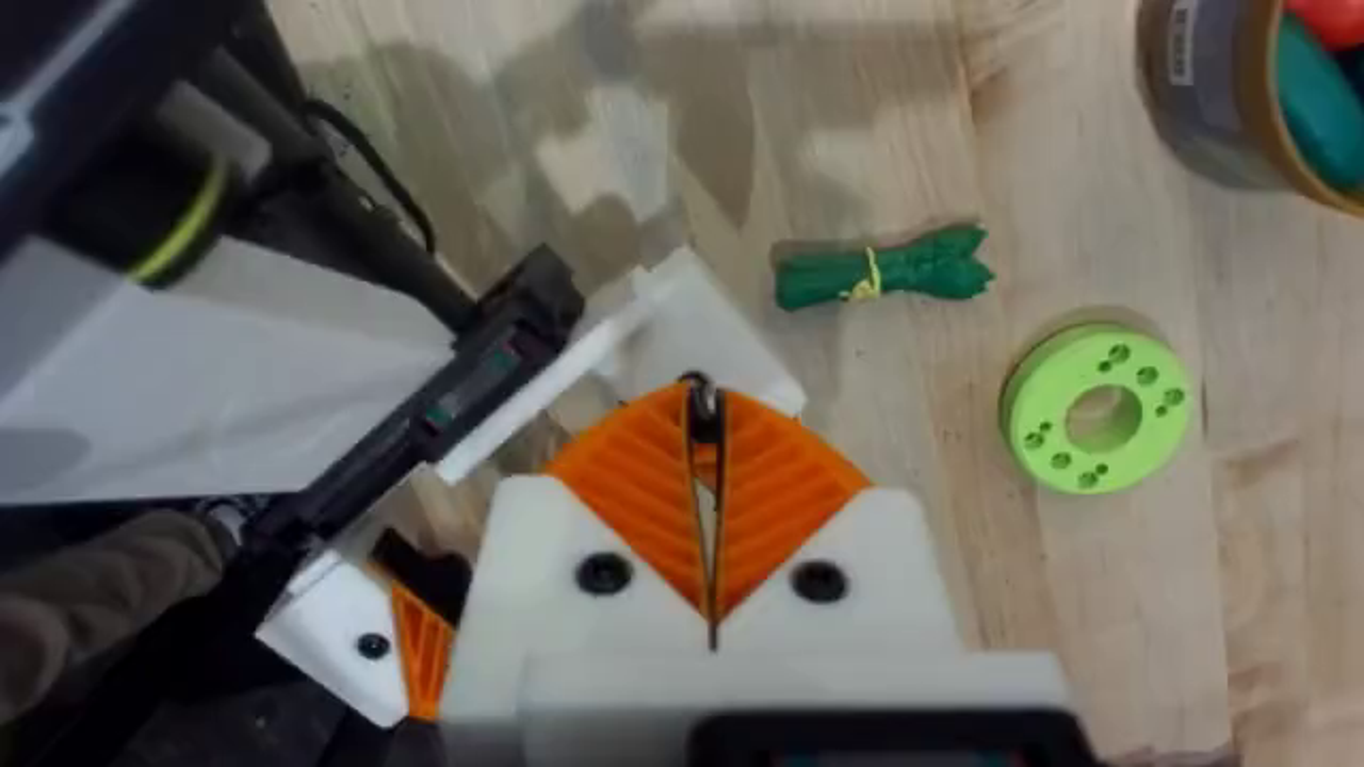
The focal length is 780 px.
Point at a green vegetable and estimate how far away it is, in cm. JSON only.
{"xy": [885, 271], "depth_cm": 35.9}
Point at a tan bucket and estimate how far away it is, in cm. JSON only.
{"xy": [1249, 86], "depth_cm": 26.7}
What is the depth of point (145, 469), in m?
0.147
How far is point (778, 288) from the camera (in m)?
0.357
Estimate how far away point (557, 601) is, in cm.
11.5
